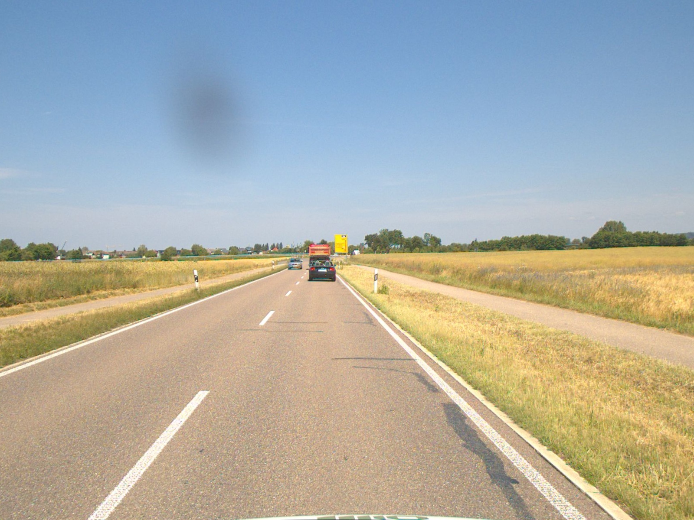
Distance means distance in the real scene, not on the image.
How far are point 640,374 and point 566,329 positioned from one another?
18.2 feet

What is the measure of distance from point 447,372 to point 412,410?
2664 mm

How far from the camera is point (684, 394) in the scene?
8261 millimetres

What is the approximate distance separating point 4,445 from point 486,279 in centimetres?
3501

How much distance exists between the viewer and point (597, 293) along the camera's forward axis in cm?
2373

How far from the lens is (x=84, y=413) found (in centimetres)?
685

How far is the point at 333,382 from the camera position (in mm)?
8570

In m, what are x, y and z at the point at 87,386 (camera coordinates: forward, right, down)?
(8.15, -3.03, 1.41)

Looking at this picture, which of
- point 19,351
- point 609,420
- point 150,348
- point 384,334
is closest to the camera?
point 609,420

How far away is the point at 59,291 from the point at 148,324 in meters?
16.0

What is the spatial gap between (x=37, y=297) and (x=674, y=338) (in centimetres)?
2295

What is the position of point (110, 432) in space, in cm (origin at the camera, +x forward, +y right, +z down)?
(597, -203, 141)

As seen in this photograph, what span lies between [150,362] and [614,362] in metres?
6.99

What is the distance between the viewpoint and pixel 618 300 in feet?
71.0

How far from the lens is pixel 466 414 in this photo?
23.1 ft

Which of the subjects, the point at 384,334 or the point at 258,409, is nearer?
the point at 258,409

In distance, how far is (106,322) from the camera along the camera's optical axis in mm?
15117

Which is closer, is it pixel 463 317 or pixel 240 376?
pixel 240 376

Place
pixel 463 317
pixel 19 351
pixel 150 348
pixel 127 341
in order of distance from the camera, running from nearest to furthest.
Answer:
pixel 19 351 → pixel 150 348 → pixel 127 341 → pixel 463 317

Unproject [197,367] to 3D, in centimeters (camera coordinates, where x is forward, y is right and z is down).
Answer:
(983, -211, 144)

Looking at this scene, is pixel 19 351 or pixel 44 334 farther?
pixel 44 334

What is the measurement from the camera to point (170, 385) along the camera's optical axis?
828cm

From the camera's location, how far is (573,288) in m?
26.3
